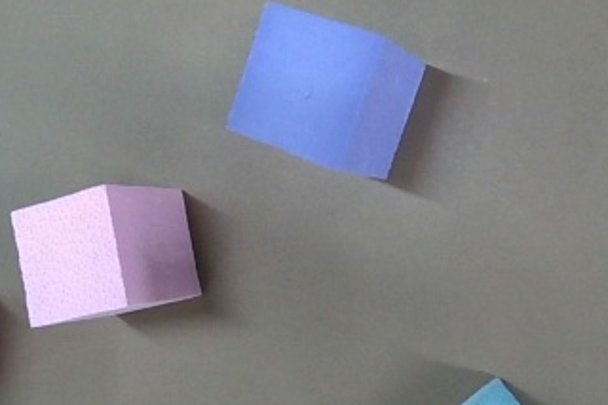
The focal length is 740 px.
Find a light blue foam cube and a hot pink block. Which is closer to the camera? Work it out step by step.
Light blue foam cube: pixel (325, 96), depth ≈ 31.4 cm
Hot pink block: pixel (107, 250), depth ≈ 34.7 cm
Compare the depths: 31.4 < 34.7
Answer: light blue foam cube
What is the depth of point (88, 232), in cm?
35.1
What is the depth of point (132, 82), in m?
0.417
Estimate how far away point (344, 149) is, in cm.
31.2
